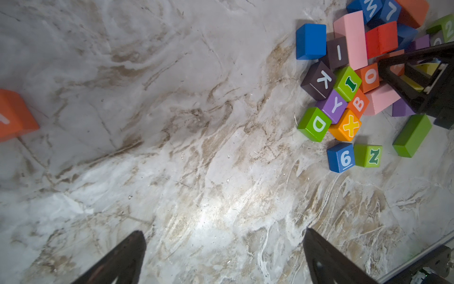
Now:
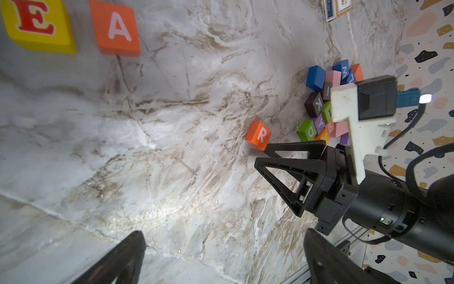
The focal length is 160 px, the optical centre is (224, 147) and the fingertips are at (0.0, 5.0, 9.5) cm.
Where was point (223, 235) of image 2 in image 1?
[214, 279]
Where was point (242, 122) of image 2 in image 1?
[199, 148]
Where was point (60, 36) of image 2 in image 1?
out of view
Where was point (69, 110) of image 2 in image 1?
out of view
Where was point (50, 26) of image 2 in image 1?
out of view
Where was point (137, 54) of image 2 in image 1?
[37, 127]
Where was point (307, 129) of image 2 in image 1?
[311, 122]
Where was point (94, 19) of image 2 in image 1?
out of view
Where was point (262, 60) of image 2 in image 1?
[206, 60]
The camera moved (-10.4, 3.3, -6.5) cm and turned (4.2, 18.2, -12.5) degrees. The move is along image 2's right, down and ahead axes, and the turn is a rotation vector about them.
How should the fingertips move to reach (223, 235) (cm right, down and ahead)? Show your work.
Match in image 1: (214, 279)
Lens distortion: small
With the camera's turn undone = (214, 279) rotated by (-4.2, -18.2, 12.5) degrees = (121, 304)
Parallax in x = 121 − 223 = -102 px
Pixels from centre = 121 − 224 = -103 px
Depth = (focal length × move right − pixels from centre × move ahead) ÷ parallax = (160 × (-10.4) − (-103) × (-6.5)) ÷ (-102) = (-1664 − 669.5) ÷ (-102) = -2333.5 ÷ (-102) = 22.9 cm
Right of the camera ≈ -0.1 cm
Down from the camera ≈ 11.9 cm
From the fingertips = (right, down, depth) − fingertips = (-0.1, 11.9, 22.9) − (0.0, 5.0, 9.5) = (-0.1, 6.9, 13.4) cm
If I closed now, would that point be between the fingertips? no
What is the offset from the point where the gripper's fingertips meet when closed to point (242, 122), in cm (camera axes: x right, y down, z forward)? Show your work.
Match in image 1: (199, 148)
Lens distortion: small
With the camera's turn undone = (199, 148) rotated by (-4.2, -18.2, 12.5) degrees = (142, 148)
Parallax in x = 142 − 242 = -100 px
Pixels from centre = 142 − 224 = -82 px
Depth = (focal length × move right − pixels from centre × move ahead) ÷ parallax = (160 × (-10.4) − (-82) × (-6.5)) ÷ (-100) = (-1664 − 533) ÷ (-100) = -2197 ÷ (-100) = 22.0 cm
Right of the camera ≈ 2.4 cm
Down from the camera ≈ -3.2 cm
From the fingertips = (right, down, depth) − fingertips = (2.4, -3.2, 22.0) − (0.0, 5.0, 9.5) = (2.4, -8.2, 12.5) cm
If I closed now, would that point be between the fingertips? no
